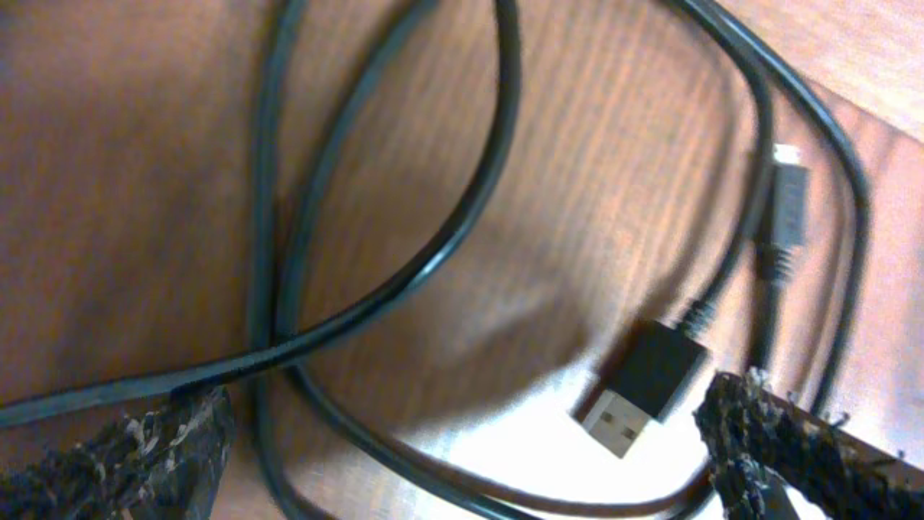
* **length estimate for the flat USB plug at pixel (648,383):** 1.4 inches
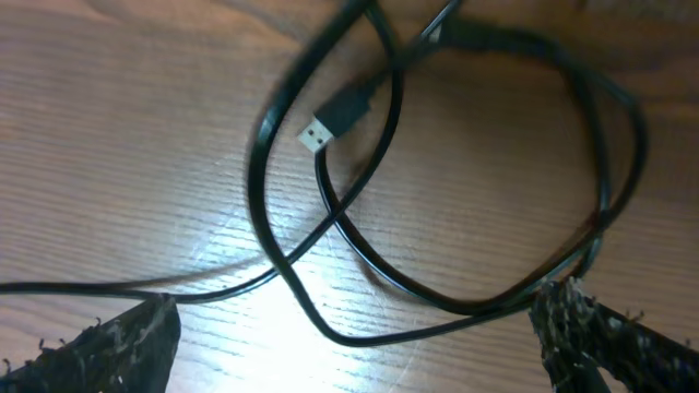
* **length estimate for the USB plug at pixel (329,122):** 1.5 inches
